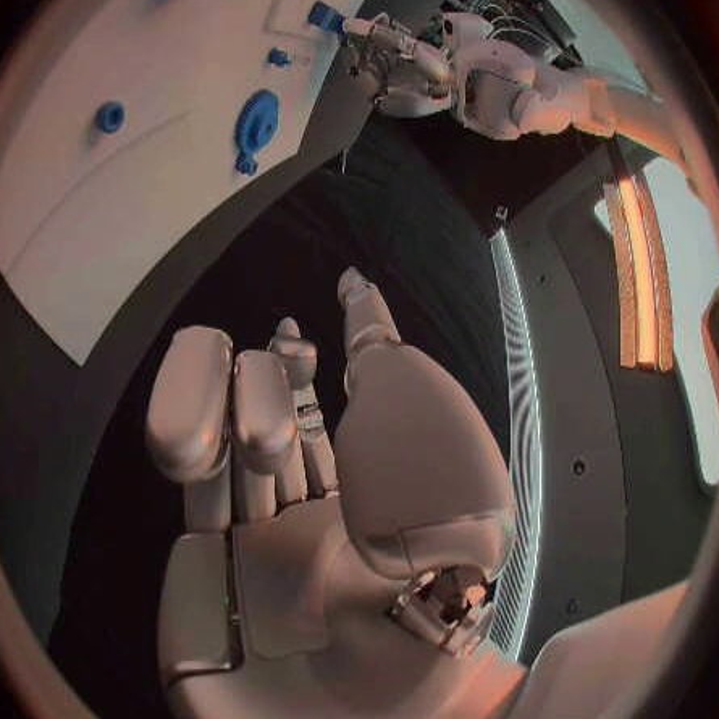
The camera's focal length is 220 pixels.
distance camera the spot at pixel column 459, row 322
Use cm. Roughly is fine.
Roughly 125 centimeters from the viewpoint.
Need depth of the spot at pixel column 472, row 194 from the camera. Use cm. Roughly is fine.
Estimated at 230 centimeters.
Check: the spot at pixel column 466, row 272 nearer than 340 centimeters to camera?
yes
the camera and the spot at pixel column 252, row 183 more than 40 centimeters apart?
no
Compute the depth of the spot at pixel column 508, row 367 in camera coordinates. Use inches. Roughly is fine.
Somewhere near 60 inches.
